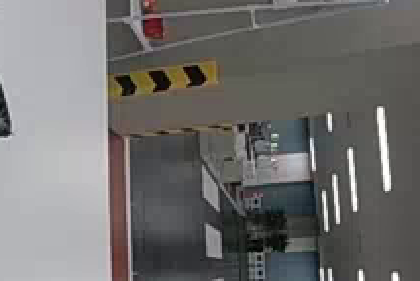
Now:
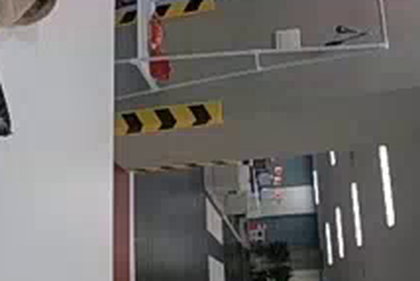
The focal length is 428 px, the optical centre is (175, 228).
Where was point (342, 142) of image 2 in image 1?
[339, 102]
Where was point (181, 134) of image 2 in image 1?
[176, 97]
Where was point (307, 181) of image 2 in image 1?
[303, 148]
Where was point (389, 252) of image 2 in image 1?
[385, 217]
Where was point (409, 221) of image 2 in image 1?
[405, 184]
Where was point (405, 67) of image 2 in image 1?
[405, 23]
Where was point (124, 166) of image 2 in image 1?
[119, 131]
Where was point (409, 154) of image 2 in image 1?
[406, 115]
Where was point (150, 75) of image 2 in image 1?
[143, 35]
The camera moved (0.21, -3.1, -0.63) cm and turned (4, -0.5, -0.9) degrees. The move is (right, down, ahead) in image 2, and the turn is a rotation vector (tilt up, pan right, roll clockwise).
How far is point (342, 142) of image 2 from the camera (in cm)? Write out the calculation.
In image 1: (339, 102)
Lens distortion: small
Without the rotation = (339, 102) rotated by (-4, 0.5, 0.9) degrees = (342, 136)
Disparity in y = 136 − 142 = -6 px, too small to triangulate
Depth ≈ 264.6 cm
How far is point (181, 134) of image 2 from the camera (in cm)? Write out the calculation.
In image 1: (176, 97)
Lens distortion: small
Without the rotation = (176, 97) rotated by (-4, 0.5, 0.9) degrees = (181, 129)
Disparity in y = 129 − 134 = -5 px, too small to triangulate
Depth ≈ 244.6 cm
